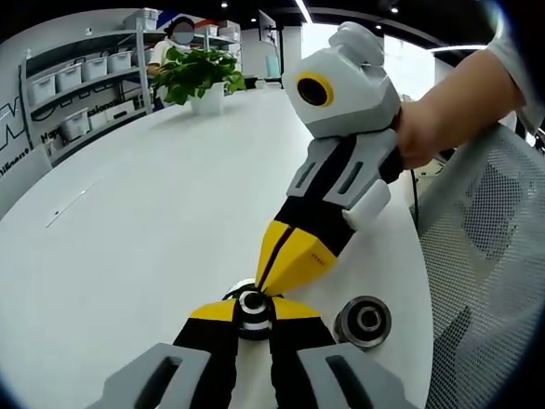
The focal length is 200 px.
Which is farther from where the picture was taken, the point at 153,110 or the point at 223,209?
the point at 153,110

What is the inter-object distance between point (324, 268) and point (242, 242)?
0.095 m

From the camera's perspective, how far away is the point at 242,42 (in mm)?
3822

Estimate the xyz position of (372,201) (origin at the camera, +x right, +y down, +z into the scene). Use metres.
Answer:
(0.058, -0.002, 0.104)

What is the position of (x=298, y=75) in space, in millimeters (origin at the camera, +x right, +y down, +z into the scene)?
(19, -88, 113)

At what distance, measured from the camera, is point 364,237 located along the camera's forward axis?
19.4cm

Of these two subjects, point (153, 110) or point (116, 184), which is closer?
point (116, 184)

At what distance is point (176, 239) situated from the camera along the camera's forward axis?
0.619ft

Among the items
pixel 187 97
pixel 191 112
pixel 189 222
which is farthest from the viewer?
pixel 191 112

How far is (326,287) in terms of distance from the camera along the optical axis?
0.150 meters

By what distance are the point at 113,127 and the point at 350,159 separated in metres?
2.849

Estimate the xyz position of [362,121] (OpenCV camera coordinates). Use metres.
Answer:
(0.060, -0.055, 0.113)

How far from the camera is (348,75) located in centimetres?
9.3

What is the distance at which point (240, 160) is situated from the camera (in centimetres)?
33.7

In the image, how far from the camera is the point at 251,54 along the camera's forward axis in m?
3.957

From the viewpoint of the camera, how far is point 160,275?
152 mm

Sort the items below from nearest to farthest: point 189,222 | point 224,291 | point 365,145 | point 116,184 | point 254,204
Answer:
point 365,145 < point 224,291 < point 189,222 < point 254,204 < point 116,184

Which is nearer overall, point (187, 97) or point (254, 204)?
point (254, 204)

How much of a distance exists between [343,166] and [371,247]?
0.323 feet

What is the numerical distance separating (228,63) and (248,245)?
2.357ft

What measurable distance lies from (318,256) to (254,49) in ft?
18.180

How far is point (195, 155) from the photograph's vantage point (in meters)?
0.360

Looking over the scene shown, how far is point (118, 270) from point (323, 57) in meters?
0.255
